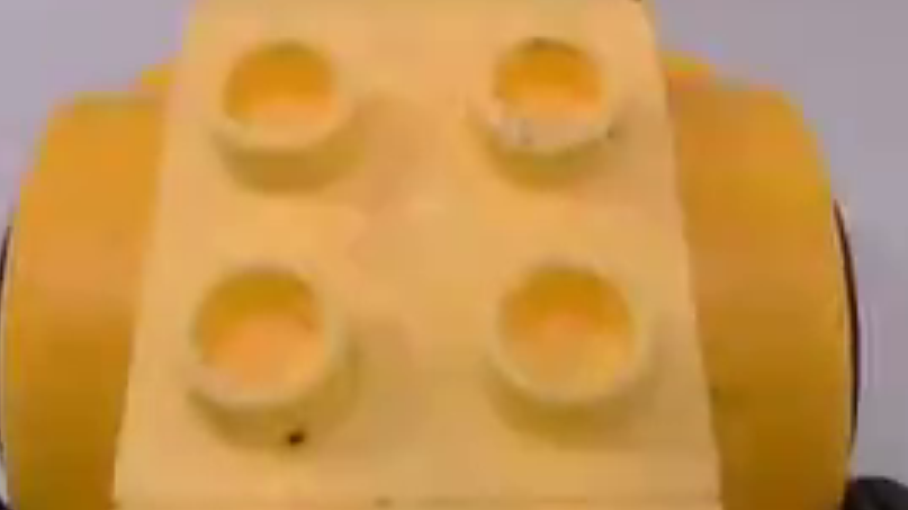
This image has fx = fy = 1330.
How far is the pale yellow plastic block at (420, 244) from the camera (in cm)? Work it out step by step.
Physical size ≈ 3.0 cm
Edges: (149, 249), (682, 240)
Size in pixels = sqrt((682 - 149)^2 + (249 - 240)^2) = 533 px
Distance = focal length * physical size / size in pixels = 1330 * 3.0 / 533 = 7.5 cm
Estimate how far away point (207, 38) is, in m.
0.082
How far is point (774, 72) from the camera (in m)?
0.143
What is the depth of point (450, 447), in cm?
6.9
